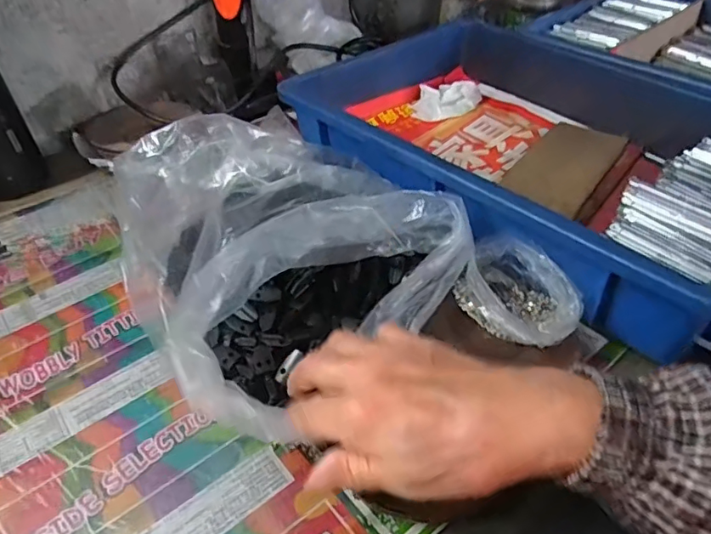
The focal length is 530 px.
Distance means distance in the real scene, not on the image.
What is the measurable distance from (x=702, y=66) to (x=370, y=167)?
1.509 ft

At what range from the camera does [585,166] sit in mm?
523

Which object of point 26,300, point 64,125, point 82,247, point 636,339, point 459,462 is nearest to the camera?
point 459,462

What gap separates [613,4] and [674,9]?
0.075 m

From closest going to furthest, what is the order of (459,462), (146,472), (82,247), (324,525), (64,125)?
(459,462), (324,525), (146,472), (82,247), (64,125)

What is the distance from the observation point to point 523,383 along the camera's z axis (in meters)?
0.233

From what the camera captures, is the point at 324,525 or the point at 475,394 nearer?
the point at 475,394

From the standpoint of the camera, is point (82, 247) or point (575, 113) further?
point (575, 113)

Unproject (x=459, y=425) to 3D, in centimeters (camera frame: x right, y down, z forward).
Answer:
(4.5, 6.7, 22.6)

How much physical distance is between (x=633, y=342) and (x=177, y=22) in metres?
0.565

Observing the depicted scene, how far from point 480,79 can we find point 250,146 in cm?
35.2

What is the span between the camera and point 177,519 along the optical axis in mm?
295

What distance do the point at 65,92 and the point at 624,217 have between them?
56.2 cm

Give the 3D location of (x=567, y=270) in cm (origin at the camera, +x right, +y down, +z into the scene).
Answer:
(14.4, 0.3, 35.7)

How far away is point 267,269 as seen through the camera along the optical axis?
1.233ft

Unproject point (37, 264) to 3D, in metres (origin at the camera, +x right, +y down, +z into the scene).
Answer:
(-0.264, -0.002, 0.455)

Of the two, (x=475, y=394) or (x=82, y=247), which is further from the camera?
(x=82, y=247)

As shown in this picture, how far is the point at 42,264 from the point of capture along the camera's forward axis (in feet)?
1.493

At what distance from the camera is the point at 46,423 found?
1.127 ft

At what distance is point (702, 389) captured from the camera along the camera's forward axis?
0.731 ft

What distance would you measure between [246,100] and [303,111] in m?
0.099

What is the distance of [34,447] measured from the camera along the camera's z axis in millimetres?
331

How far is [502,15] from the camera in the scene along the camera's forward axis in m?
0.711
